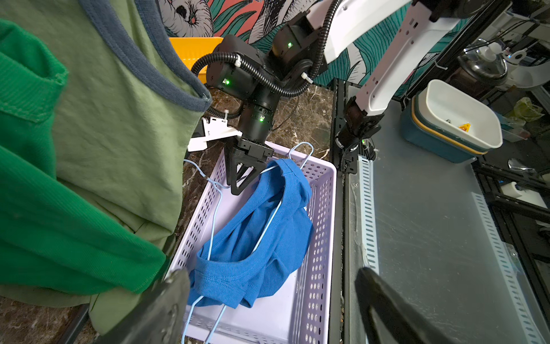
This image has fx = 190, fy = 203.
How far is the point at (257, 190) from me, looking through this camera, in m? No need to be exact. 0.39 m, roughly.
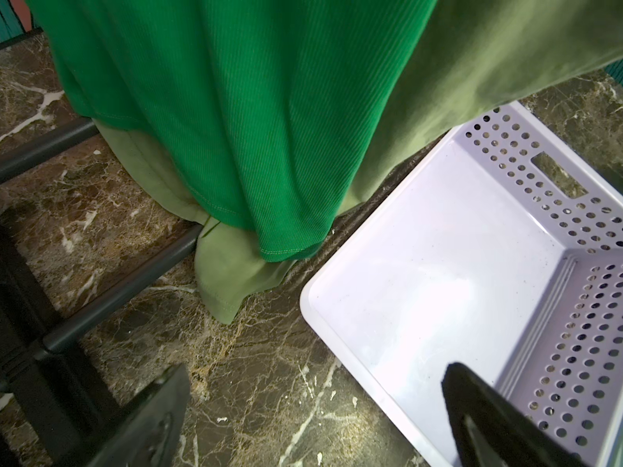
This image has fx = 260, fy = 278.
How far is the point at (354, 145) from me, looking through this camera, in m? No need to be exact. 0.14 m, roughly.
